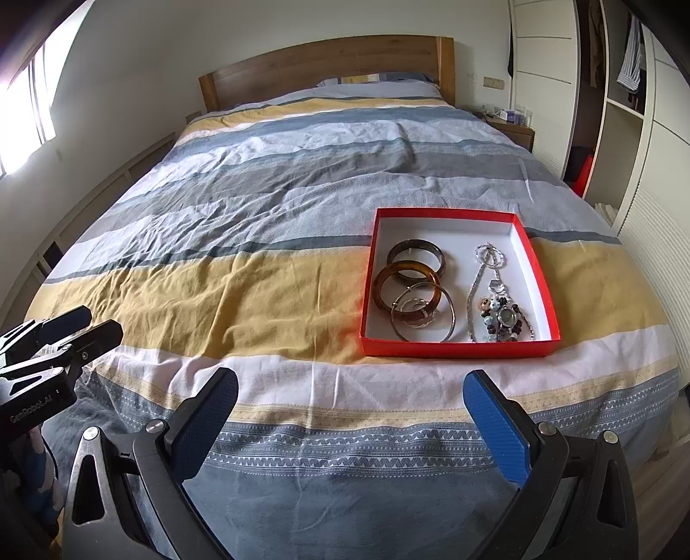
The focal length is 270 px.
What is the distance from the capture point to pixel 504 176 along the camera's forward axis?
0.460 metres

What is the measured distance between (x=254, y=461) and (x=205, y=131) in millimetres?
1715

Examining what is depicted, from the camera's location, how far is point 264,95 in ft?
4.797

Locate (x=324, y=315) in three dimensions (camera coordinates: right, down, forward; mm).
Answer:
(-29, 24, 294)

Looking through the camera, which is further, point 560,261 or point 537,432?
point 560,261

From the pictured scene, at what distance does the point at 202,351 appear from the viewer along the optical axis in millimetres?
269

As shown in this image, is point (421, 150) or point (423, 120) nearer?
point (421, 150)

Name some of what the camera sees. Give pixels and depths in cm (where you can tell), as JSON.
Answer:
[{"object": "striped bedspread", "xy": [268, 241], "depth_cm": 40.0}, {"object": "shallow red box", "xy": [528, 275], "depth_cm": 28.4}, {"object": "fine silver chain", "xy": [474, 284]}]

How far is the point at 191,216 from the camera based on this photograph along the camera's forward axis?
1.642 feet

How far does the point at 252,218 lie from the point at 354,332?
0.316 m

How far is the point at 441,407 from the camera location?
0.209 meters

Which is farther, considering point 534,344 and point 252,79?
point 252,79

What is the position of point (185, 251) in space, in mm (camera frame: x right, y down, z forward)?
(-301, -78, 412)

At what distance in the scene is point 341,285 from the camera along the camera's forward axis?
0.324 metres

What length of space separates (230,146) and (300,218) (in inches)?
32.28

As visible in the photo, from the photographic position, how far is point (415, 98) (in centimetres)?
118.5

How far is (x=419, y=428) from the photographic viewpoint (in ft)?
0.637

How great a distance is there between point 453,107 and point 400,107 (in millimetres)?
296
